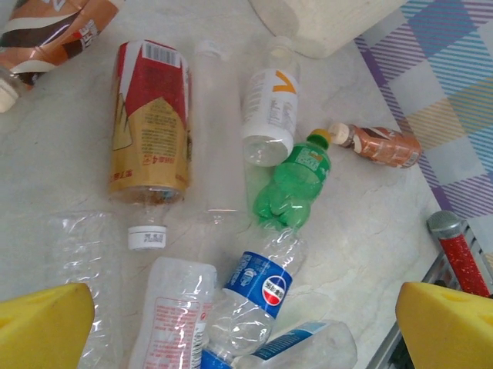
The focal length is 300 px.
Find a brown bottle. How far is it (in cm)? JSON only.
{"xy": [390, 147], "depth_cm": 47.4}
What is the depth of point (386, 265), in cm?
46.6
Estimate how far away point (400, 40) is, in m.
0.629
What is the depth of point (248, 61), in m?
0.429
